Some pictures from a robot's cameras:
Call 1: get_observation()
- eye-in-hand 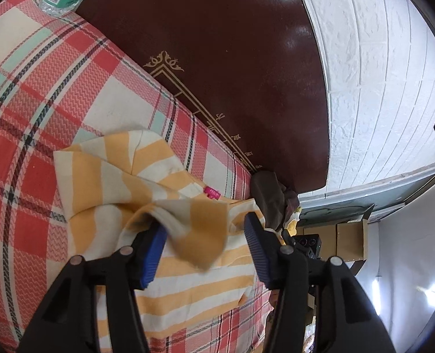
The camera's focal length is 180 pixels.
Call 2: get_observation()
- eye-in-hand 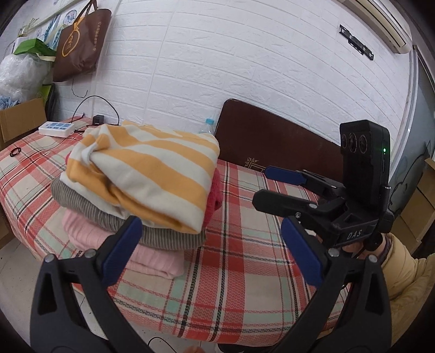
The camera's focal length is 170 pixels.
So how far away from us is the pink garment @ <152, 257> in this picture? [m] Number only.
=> 0.207
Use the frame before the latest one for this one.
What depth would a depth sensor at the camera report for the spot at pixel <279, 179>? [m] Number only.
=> 0.537
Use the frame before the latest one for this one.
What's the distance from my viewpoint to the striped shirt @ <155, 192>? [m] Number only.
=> 0.155
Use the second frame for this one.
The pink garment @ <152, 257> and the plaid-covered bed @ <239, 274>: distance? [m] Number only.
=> 0.164
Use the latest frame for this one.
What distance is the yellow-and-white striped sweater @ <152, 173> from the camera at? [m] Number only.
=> 0.160
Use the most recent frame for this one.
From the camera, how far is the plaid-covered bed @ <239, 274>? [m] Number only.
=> 0.266
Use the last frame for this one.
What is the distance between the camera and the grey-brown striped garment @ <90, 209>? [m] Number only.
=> 0.178
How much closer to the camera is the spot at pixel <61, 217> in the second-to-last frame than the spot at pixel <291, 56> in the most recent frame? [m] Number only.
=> 0.359
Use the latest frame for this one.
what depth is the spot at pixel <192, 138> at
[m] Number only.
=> 0.248
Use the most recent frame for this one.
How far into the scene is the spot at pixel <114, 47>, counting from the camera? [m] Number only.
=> 0.480
